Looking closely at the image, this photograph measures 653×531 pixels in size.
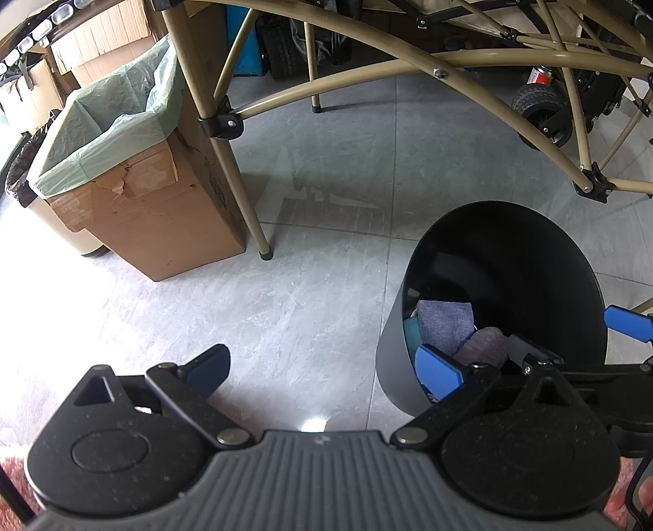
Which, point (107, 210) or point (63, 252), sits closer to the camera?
point (107, 210)

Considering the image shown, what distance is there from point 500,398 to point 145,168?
0.372 m

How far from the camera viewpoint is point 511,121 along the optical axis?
187 mm

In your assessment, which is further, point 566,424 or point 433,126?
point 433,126

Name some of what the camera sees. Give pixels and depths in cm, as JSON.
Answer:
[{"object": "bin", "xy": [501, 286], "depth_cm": 36.3}, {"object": "green bag", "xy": [117, 141], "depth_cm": 24.6}, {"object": "tan folding-frame leg", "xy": [245, 204], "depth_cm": 40.1}]

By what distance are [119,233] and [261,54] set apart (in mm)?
698

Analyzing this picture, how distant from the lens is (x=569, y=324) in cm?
24.9

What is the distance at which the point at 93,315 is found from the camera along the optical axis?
1.732ft

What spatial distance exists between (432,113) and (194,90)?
2.188 feet

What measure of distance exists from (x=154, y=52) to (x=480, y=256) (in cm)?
56.4

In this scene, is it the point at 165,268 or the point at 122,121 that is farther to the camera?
the point at 165,268

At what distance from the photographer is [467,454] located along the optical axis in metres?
0.050

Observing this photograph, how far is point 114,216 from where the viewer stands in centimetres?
34.0

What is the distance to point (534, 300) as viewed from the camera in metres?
0.314

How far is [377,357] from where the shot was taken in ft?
1.407

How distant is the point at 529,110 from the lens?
544mm

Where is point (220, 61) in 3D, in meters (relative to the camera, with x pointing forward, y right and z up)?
(0.721, -0.314, 0.640)

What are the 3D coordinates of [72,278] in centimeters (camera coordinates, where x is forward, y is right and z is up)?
(57.0, -63.5, -1.4)
